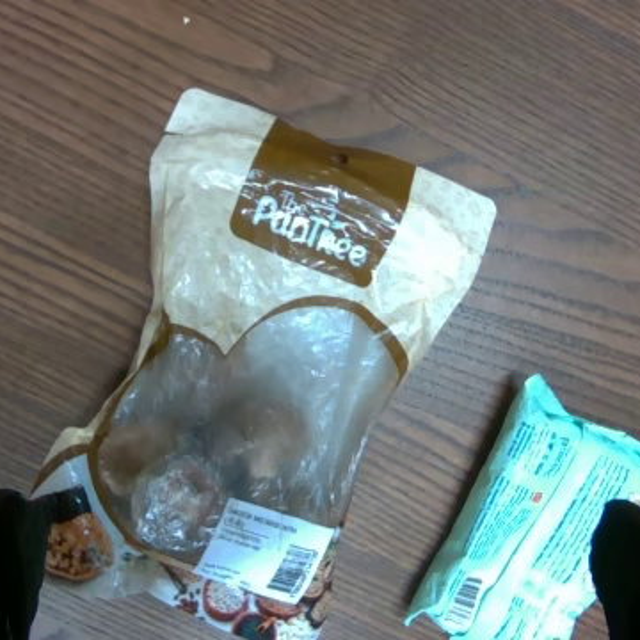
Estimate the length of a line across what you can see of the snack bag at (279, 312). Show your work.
Actual size ≈ 20.8 cm
Edges: (175, 605), (338, 148)
Size in the image = sqrt((338 - 175)^2 + (605 - 148)^2) = 485 px
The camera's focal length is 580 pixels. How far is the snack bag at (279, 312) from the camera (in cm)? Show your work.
Depth = focal length * actual size / size in the image = 580 * 20.8 / 485 = 24.9 cm
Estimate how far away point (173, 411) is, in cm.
23.2
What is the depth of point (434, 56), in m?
0.28
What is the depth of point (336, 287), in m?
0.26
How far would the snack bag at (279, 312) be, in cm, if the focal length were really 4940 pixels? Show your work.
Depth = focal length * actual size / size in the image = 4940 * 20.8 / 485 = 211.9 cm
